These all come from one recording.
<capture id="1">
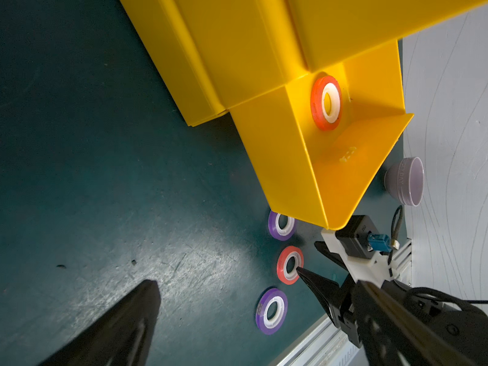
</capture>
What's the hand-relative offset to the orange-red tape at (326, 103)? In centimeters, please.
8.0cm to the right, 5.2cm up, 19.3cm forward
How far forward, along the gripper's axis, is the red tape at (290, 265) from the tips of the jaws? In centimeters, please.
Approx. 15.8cm
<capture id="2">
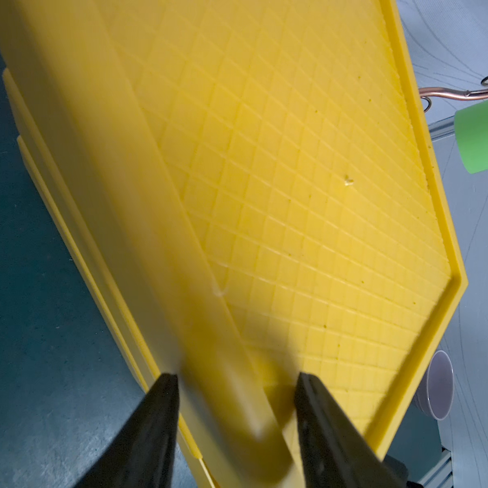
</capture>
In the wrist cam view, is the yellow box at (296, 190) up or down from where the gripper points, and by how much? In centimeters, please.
5.7cm up
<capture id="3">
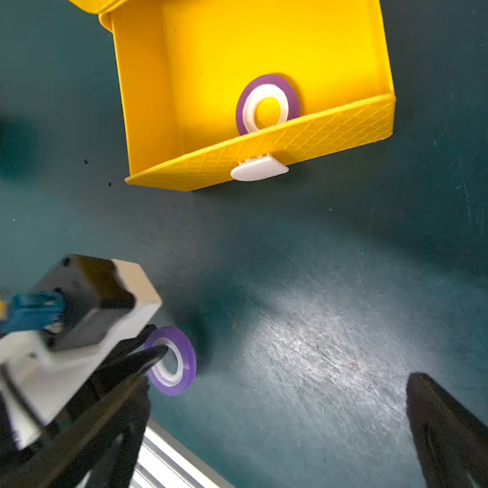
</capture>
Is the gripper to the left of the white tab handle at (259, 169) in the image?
No
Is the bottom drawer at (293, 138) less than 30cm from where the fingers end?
Yes
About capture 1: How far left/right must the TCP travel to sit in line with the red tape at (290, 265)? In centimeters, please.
4.8cm to the right
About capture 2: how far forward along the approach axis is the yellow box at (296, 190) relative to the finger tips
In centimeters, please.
Approx. 3.4cm
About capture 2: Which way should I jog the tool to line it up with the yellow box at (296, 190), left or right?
Right
